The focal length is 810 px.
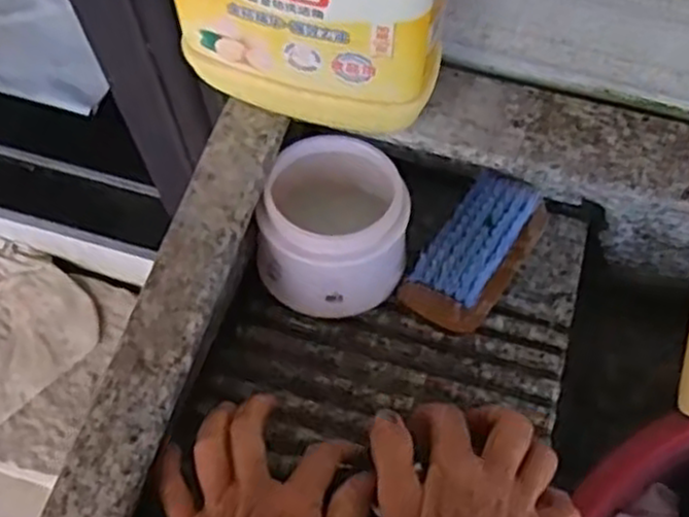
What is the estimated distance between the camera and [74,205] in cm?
111.4

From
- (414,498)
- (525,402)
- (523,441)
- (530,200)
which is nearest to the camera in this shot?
(414,498)

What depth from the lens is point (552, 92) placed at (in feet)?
1.666

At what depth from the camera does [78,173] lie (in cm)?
110.2

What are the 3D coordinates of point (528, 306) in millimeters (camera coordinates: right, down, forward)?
(125, 33, 542)

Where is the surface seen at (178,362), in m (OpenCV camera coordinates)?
(-0.087, 0.055, 0.431)

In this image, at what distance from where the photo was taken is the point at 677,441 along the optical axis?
0.497 m

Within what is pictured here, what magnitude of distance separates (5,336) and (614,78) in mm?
918

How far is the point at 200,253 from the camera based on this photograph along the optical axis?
0.455m

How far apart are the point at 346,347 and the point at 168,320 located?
0.428 ft

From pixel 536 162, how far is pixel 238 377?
22.7 centimetres

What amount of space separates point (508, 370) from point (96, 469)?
25.4 centimetres

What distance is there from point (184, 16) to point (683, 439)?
39.2 centimetres

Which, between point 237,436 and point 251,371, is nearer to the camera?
point 237,436

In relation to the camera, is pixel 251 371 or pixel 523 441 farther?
pixel 251 371

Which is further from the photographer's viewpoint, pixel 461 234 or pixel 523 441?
pixel 461 234

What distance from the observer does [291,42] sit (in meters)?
0.422

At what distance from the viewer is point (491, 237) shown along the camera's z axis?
53.3 centimetres

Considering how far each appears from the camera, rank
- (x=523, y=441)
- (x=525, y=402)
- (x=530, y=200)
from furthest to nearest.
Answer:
(x=530, y=200) → (x=525, y=402) → (x=523, y=441)

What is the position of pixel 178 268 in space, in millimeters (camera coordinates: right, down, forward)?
(-91, 5, 451)

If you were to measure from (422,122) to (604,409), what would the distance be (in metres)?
0.264

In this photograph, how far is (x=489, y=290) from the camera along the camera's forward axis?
53.0cm

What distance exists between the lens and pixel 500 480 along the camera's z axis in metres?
0.418
